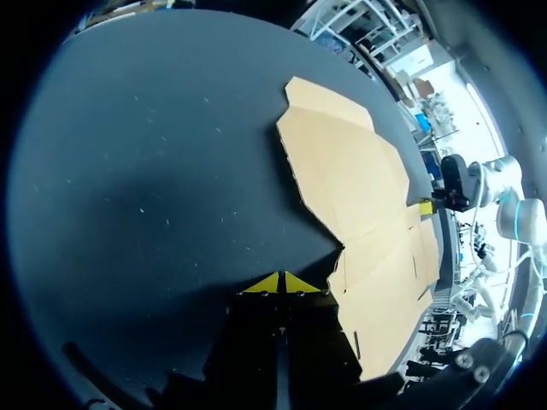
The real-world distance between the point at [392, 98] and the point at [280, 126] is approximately 133.4 cm.
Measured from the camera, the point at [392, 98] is 90.7 cm away.
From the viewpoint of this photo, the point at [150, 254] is 7.1 cm away.
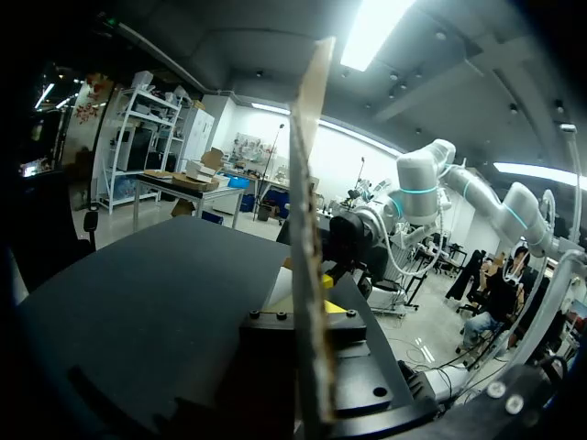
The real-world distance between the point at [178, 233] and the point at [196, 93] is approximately 461.3 cm.
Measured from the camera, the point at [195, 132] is 306.2 cm away.
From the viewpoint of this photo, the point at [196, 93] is 320.6 cm away.
